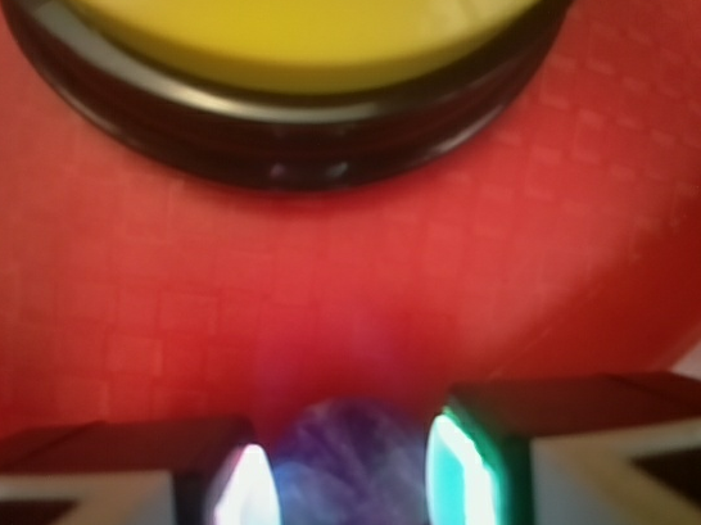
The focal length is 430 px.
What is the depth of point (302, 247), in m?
0.070
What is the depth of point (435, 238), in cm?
7.3
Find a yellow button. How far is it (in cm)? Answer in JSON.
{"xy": [297, 34], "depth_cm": 4.1}
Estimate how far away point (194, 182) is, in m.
0.066
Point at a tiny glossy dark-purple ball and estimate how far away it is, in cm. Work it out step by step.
Location: (349, 493)
Opposite edges: (278, 492), (426, 490)
Size in pixels = √((426 - 278)² + (492 - 490)²) = 148 px
Real size ≈ 2.0 cm
Depth = focal length × real size / size in pixels = 430 × 2.0 / 148 = 5.8 cm
